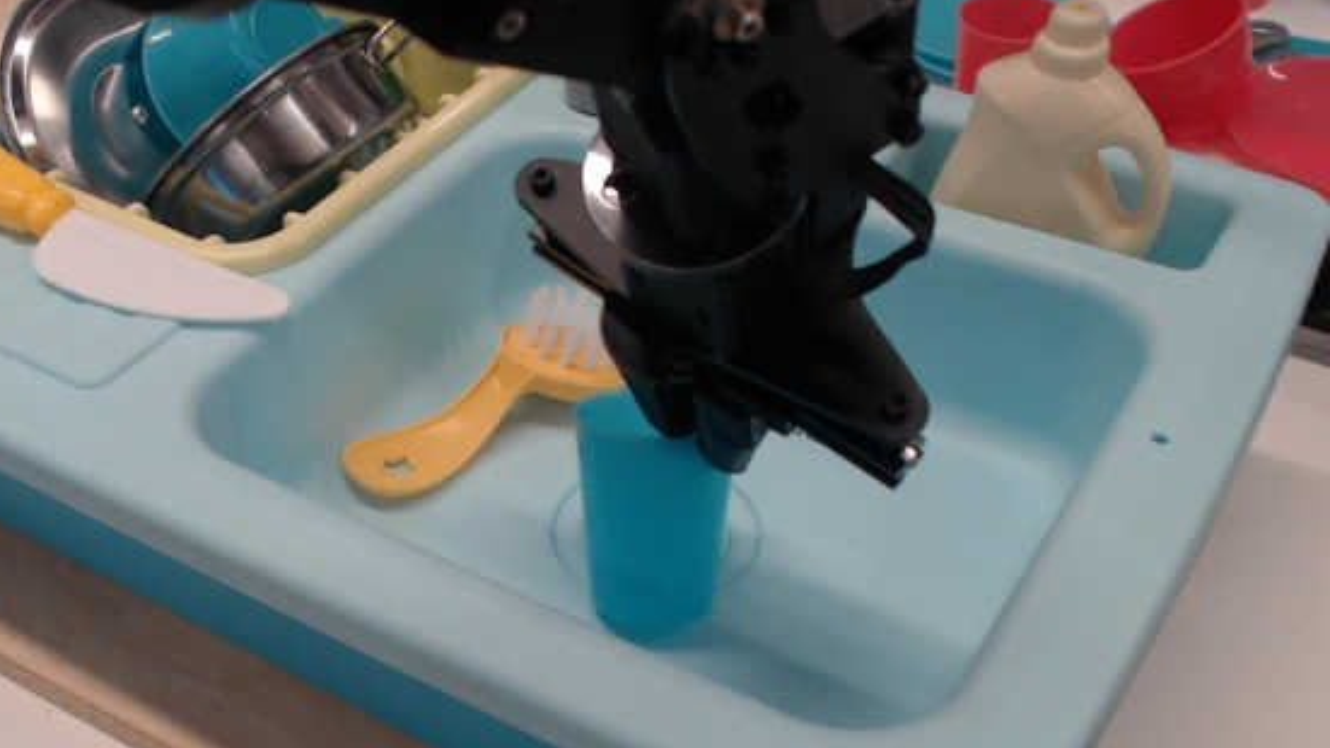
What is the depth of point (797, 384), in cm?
29.1
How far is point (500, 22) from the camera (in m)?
0.174
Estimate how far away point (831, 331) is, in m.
0.294
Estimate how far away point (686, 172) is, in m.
0.231
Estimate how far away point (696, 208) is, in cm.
24.2
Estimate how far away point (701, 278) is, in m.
0.270
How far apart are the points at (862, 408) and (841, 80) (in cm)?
8.5
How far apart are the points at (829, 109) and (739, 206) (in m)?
0.031
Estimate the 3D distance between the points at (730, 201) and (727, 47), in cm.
5.2
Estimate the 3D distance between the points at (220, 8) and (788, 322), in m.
0.173
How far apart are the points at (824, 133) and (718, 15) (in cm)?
4.3
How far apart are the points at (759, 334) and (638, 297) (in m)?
0.026
